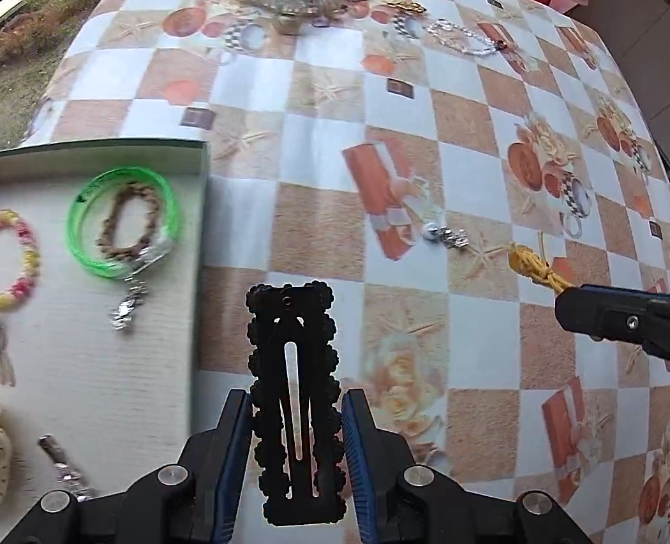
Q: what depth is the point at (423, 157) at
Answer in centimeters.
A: 30.8 cm
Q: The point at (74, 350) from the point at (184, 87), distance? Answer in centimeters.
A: 22.0 cm
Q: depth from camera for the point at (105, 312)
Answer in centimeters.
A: 21.4 cm
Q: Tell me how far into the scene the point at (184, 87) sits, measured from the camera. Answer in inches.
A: 11.1 in
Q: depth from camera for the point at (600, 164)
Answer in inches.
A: 14.6 in
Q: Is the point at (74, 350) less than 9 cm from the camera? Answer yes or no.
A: No
